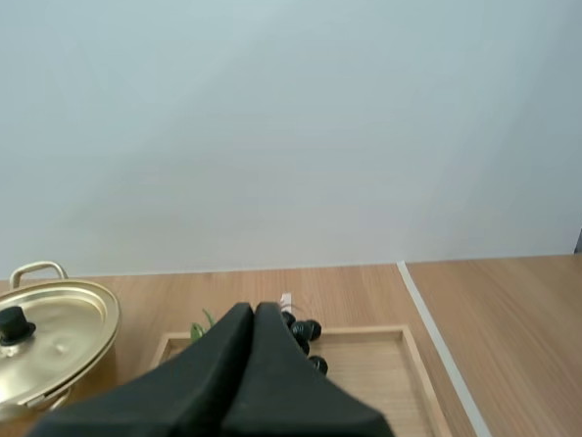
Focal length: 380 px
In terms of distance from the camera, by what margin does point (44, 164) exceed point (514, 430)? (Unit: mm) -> 160 millimeters more distance.
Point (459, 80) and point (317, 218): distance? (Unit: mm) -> About 237 millimeters, straight-line.
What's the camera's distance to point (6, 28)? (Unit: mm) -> Estimated at 398 millimeters.
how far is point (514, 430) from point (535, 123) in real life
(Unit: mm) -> 343 millimeters
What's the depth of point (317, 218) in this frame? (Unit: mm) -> Close to 512 millimeters.
